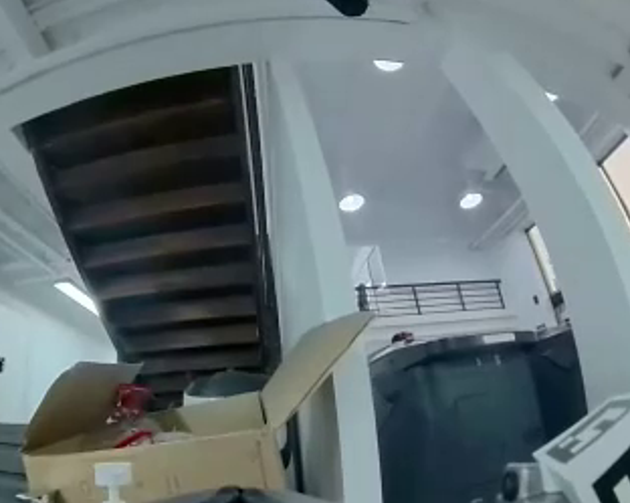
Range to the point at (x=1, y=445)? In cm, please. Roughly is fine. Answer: 47
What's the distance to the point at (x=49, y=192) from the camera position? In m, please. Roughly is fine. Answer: 1.47
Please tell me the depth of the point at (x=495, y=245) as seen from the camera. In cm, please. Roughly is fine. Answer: 870
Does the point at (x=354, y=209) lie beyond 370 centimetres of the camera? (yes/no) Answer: Yes.
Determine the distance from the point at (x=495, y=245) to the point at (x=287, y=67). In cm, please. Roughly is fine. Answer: 896
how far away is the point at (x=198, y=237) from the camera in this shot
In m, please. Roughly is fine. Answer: 1.93
